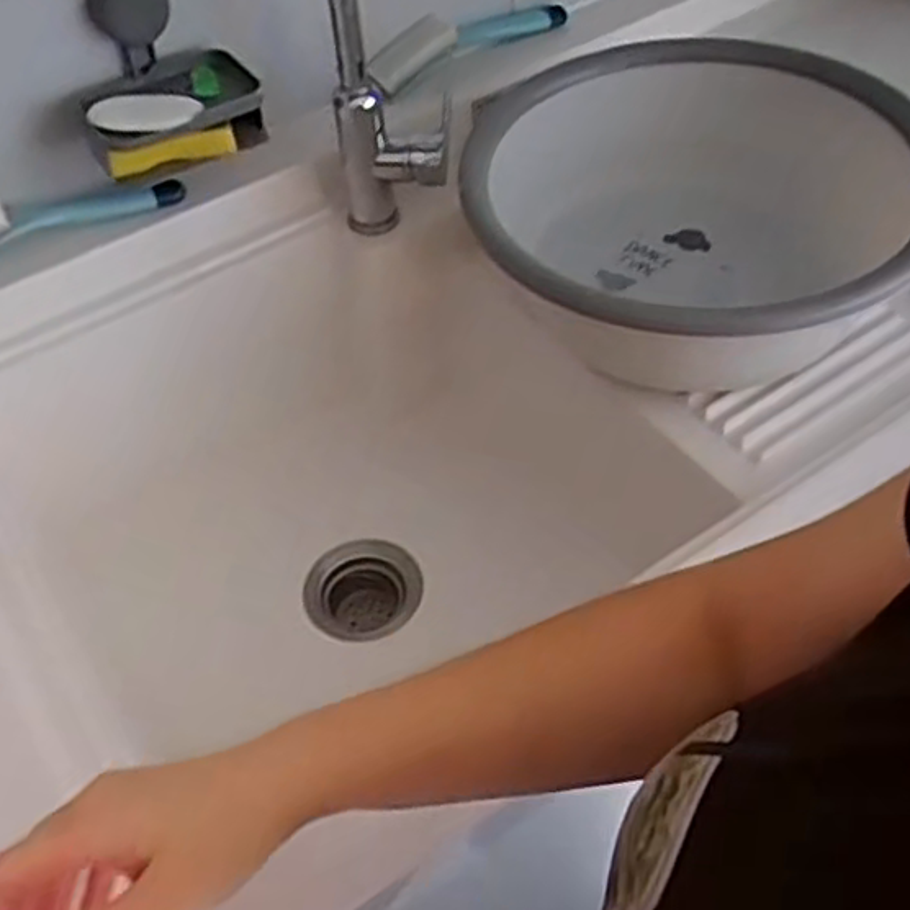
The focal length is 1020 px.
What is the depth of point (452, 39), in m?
0.91
